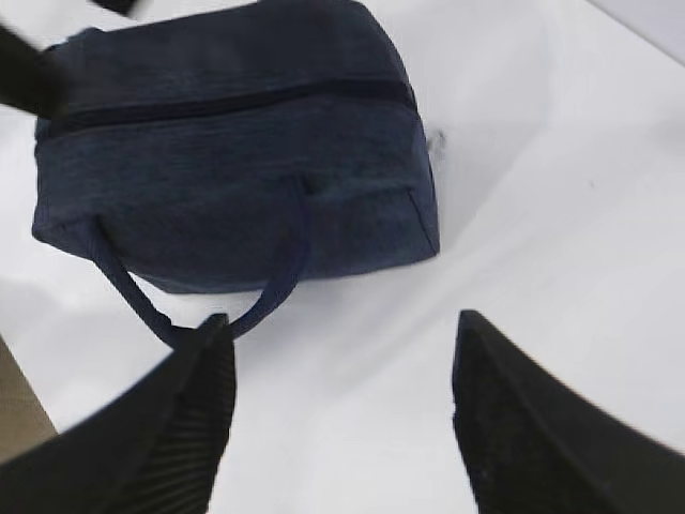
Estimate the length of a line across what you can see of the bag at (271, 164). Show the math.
Physical size: about 19.6 cm
Opposite edges: (38, 203), (425, 140)
Apparent size = sqrt((425 - 38)^2 + (203 - 140)^2) = 392 px
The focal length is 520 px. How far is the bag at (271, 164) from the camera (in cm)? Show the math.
Depth = focal length * physical size / apparent size = 520 * 19.6 / 392 = 26.0 cm
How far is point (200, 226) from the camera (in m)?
0.28
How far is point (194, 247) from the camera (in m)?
0.30
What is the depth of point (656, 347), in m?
0.37
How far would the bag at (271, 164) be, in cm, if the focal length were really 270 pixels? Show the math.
Depth = focal length * physical size / apparent size = 270 * 19.6 / 392 = 13.5 cm
